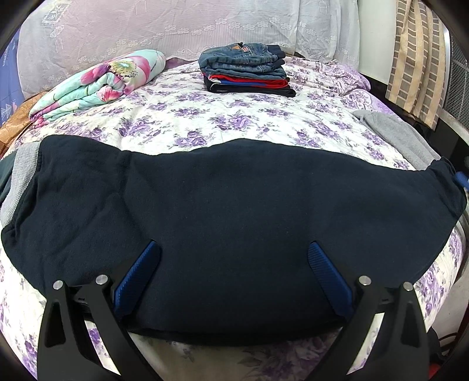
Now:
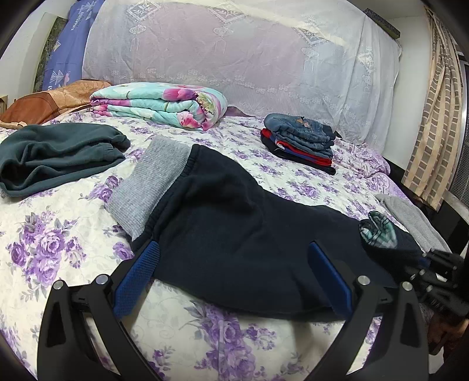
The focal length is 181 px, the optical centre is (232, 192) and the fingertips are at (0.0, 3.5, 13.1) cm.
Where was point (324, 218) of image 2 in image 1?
[219, 160]
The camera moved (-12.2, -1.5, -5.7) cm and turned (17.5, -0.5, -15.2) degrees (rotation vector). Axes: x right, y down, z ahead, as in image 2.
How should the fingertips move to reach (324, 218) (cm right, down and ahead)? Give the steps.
Match in image 1: (219, 160)
Lens distortion: too large to triangulate
Depth ~ 20.2 cm
Right of the camera ~ 11.4 cm
Down from the camera ~ 3.2 cm
Offset = (right, down, depth) - fingertips = (11.4, 3.2, 20.2) - (0.0, 3.5, 13.1) = (11.4, -0.3, 7.1) cm
Between the fingers? no
